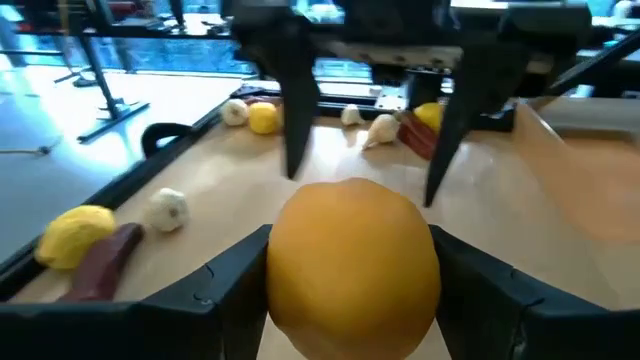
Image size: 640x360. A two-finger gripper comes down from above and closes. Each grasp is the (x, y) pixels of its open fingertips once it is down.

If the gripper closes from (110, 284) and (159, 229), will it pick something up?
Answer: No

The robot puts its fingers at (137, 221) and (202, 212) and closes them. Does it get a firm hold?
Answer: Yes

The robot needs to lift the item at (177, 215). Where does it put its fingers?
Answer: [[139, 229], [198, 208]]

